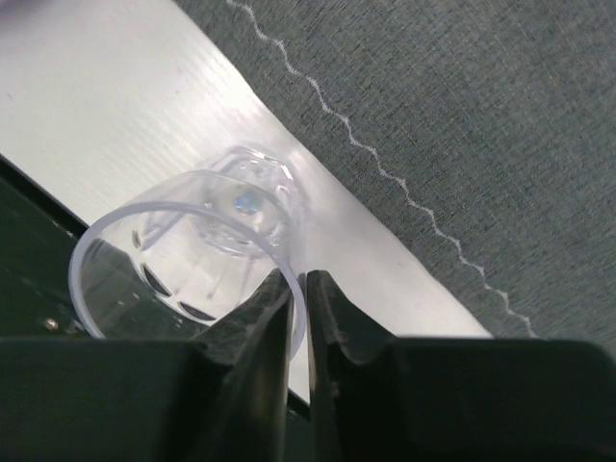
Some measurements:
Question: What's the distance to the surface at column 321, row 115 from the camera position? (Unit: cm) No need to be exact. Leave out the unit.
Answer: 18

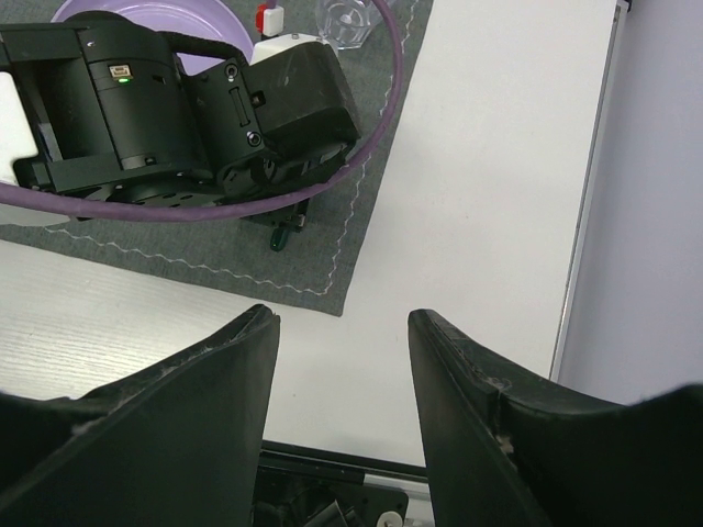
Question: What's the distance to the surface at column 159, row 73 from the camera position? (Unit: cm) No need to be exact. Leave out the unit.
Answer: 19

